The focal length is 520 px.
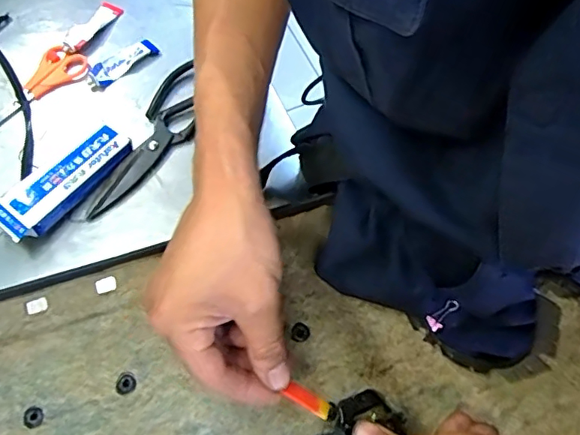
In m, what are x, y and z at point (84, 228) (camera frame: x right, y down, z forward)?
(-0.175, 0.006, 0.445)

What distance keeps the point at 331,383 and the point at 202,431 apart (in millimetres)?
90

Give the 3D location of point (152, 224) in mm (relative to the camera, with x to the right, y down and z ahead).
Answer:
(-122, 3, 465)

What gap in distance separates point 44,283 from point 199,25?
0.679ft

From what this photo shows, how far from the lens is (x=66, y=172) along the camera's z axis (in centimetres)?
44.4

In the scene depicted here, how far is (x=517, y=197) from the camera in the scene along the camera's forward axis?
0.230 metres

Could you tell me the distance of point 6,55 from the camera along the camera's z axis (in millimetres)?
520

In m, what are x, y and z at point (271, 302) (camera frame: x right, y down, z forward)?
(-0.011, 0.046, 0.308)

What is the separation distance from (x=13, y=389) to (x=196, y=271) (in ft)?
0.547

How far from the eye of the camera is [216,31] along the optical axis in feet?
1.081

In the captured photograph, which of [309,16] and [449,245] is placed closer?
[309,16]

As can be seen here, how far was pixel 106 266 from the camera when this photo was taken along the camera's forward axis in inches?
14.63

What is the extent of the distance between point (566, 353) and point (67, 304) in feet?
1.021

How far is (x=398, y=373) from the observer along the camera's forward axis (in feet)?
1.293

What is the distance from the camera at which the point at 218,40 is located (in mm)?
328

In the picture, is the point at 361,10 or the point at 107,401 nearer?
the point at 361,10

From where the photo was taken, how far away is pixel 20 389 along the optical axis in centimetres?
36.2

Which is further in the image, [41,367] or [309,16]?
[41,367]

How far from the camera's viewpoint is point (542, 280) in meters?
0.288

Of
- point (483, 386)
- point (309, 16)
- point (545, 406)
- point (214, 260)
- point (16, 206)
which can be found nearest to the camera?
point (309, 16)

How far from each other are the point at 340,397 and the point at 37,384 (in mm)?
202

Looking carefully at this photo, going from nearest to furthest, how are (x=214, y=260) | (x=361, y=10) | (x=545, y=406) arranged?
(x=361, y=10) < (x=214, y=260) < (x=545, y=406)

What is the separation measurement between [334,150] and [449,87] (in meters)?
0.138
